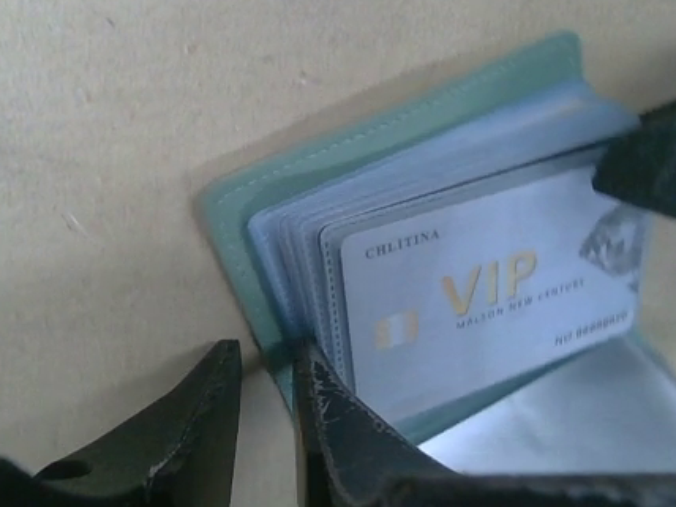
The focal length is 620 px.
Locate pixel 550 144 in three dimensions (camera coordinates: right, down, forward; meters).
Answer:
(0.050, -0.026, 0.149)

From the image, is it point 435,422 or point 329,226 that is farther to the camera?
point 435,422

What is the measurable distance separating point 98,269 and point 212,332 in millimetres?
31

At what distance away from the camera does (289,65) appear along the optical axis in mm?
139

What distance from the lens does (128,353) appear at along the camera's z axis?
0.14 m

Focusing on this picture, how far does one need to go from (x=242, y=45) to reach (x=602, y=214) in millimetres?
96

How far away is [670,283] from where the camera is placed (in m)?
0.20

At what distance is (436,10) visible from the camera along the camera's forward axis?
14.9 centimetres

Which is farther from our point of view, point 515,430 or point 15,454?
point 515,430

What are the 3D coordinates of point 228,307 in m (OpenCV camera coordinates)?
(-0.027, 0.013, 0.148)

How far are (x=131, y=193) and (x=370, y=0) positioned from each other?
70 mm

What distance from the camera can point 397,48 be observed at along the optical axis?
0.15m

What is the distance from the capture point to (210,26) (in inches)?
5.15

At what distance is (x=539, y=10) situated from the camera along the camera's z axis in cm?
15.9

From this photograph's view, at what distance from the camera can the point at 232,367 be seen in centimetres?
12.8

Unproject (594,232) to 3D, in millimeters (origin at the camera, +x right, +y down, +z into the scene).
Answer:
(64, -5, 157)

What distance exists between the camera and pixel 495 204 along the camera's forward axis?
0.14 meters

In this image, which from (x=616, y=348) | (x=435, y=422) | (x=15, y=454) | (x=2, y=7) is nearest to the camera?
(x=2, y=7)

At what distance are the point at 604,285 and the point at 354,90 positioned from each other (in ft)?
0.27

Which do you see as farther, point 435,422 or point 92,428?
point 435,422

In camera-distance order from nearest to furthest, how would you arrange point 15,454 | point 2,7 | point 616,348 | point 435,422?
point 2,7
point 15,454
point 435,422
point 616,348

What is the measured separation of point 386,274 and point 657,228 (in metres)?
0.10

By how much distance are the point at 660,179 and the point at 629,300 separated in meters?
0.05
